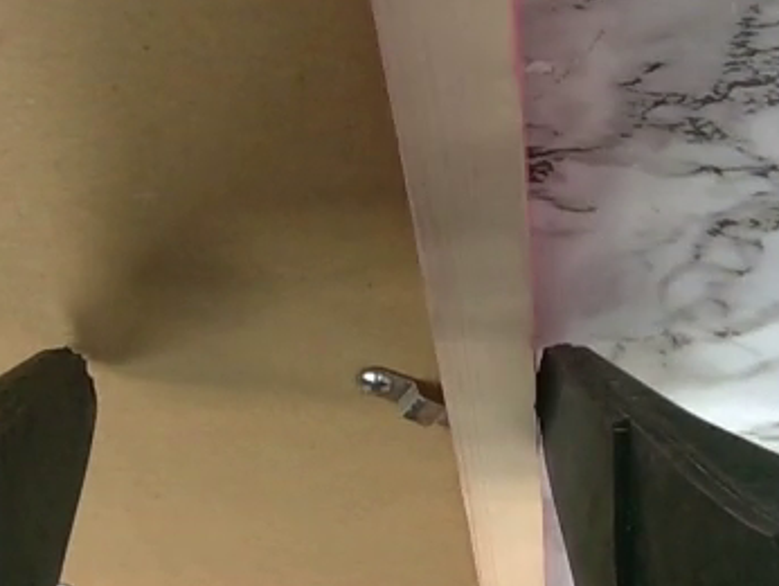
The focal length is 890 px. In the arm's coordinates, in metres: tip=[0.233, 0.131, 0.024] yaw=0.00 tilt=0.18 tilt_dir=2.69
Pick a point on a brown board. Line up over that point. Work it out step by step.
Brown board: pixel (1, 59)
Spot straight below the gripper: (322, 332)
Error right in the picture ~ -0.044 m
Error up in the picture ~ 0.052 m
Picture right, in the arm's axes = (cos(yaw), sin(yaw)) = (cos(0.00), sin(0.00)) = (1.000, 0.000)
Picture up, in the arm's axes = (-sin(yaw), cos(yaw)) = (0.000, 1.000)
Move = error right * picture right + error up * picture up = -0.044 * (1.000, 0.000) + 0.052 * (0.000, 1.000) = (-0.044, 0.052) m
Goal = tip + move = (0.233, 0.131) + (-0.044, 0.052) = (0.189, 0.183) m
Length of the move = sqrt((-0.044)**2 + 0.052**2) = 0.068 m
Lined up before the move (within 0.02 m)? 0.068 >= 0.02, so no
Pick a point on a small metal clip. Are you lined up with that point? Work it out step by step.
Small metal clip: pixel (381, 382)
Spot straight below the gripper: (322, 332)
Error right in the picture ~ 0.010 m
Error up in the picture ~ -0.012 m
Picture right, in the arm's axes = (cos(yaw), sin(yaw)) = (cos(0.00), sin(0.00)) = (1.000, 0.000)
Picture up, in the arm's axes = (-sin(yaw), cos(yaw)) = (0.000, 1.000)
Move = error right * picture right + error up * picture up = 0.010 * (1.000, 0.000) + (-0.012) * (0.000, 1.000) = (0.010, -0.012) m
Goal = tip + move = (0.233, 0.131) + (0.010, -0.012) = (0.243, 0.119) m
Length of the move = sqrt(0.010**2 + (-0.012)**2) = 0.016 m
Lined up (within 0.02 m)? 0.016 < 0.02, so yes
